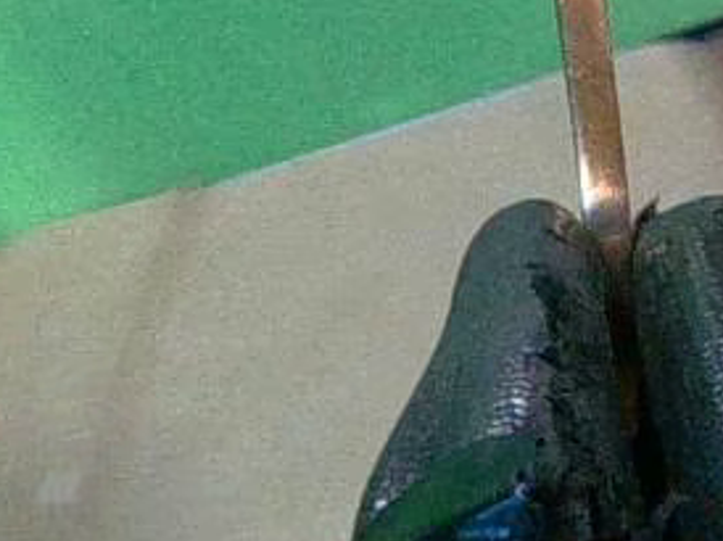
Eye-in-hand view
Please report the distance between the lens and pixel (668, 357). Around 0.074 m.
What distance is pixel (550, 323) from the camera at? Its depth is about 0.075 m.
How much distance separates the camera from pixel (30, 347)? That's 0.437 m.
From this vantage point, how far off is pixel (38, 344)? It's about 0.437 m away.
Guess how far pixel (212, 362) is from the lens. That's 0.385 m.
distance from pixel (550, 323) to pixel (54, 428)? Roughly 0.337 m.
Determine the distance from pixel (212, 362) to pixel (38, 344). About 0.088 m apart.
Where along the depth axis is pixel (328, 3), counting from the camera? 0.436 m from the camera.
